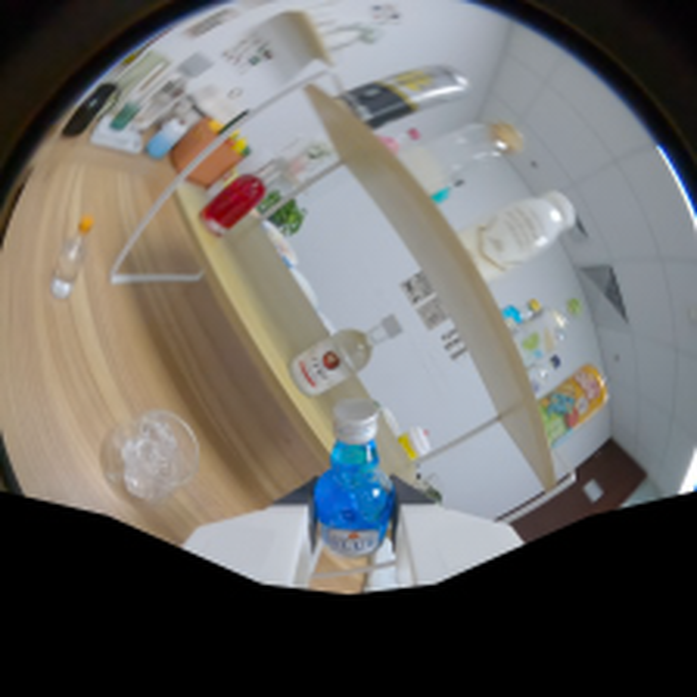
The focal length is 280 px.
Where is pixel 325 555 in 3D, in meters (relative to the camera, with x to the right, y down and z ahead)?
(-0.036, 0.315, 0.328)

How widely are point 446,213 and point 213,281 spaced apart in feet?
6.749

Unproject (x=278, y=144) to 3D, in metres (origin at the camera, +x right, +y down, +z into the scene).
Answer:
(-0.362, -1.064, 1.064)

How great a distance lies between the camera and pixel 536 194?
1.555m

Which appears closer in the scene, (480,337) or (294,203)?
(480,337)

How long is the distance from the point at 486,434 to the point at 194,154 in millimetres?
2568

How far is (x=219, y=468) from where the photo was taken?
10.95 inches

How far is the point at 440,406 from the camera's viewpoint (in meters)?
2.074

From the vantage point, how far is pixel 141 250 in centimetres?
31.2

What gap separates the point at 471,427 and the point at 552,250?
5.529 feet

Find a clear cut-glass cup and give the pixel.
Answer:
(154, 452)

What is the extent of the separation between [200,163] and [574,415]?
897 mm

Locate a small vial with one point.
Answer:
[70, 262]

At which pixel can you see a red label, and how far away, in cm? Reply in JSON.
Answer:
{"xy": [331, 362], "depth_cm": 21.8}

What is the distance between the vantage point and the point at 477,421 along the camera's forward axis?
6.722 feet

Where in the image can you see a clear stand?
(160,278)

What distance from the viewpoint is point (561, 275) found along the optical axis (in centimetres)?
169.7

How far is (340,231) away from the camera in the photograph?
194.7 cm

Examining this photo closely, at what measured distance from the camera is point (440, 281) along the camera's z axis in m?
0.271

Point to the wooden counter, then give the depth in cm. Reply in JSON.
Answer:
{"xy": [141, 350], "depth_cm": 25.7}

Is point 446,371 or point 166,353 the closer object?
point 166,353

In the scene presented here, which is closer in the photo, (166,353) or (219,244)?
(219,244)
